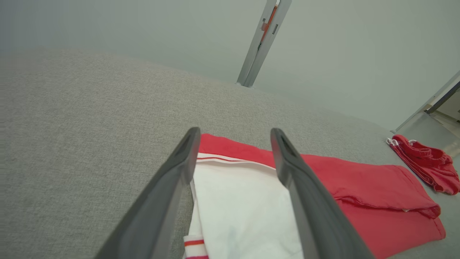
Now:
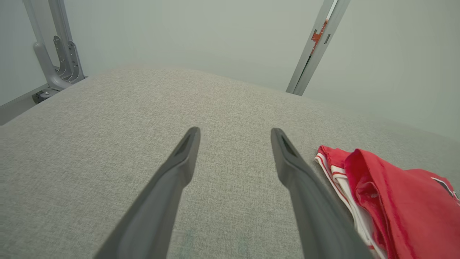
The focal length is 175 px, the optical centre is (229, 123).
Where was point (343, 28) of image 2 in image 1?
[289, 19]
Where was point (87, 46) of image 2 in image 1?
out of view
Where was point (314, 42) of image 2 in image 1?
[263, 31]
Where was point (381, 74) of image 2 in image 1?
[322, 65]
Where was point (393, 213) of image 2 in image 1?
hidden
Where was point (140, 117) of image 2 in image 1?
[47, 121]
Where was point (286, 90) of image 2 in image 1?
[237, 80]
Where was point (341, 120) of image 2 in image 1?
[282, 112]
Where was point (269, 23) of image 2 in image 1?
[217, 8]
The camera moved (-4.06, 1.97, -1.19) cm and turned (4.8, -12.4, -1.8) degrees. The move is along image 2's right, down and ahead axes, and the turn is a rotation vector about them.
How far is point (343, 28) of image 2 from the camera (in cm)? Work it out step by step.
Match in image 1: (289, 19)
Lens distortion: small
Corrected for the turn = (289, 19) rotated by (-4.8, 12.4, 1.8) degrees = (335, 31)
Parallax in x = 335 - 343 = -8 px, too small to triangulate
Estimated depth ≈ 59.8 cm
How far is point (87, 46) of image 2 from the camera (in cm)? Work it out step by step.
Match in image 1: out of view, so can't triangulate
Estimated depth ≈ 75.8 cm
